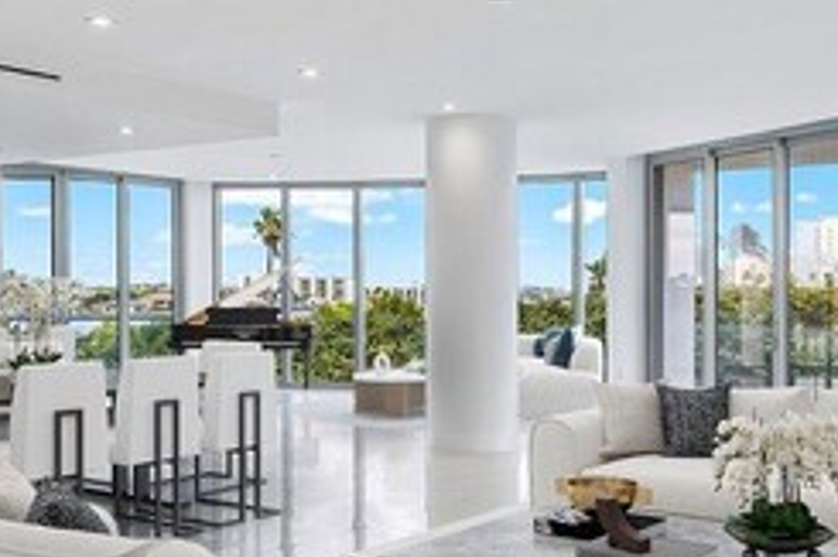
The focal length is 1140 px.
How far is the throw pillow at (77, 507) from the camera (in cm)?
274.2
